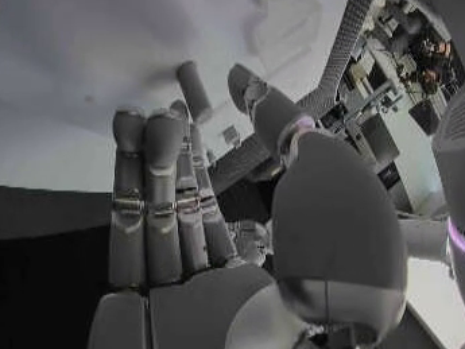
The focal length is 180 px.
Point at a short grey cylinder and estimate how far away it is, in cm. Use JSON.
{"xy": [196, 96], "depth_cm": 11.8}
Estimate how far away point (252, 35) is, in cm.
15.3
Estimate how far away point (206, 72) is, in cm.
16.0
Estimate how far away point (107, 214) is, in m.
0.293
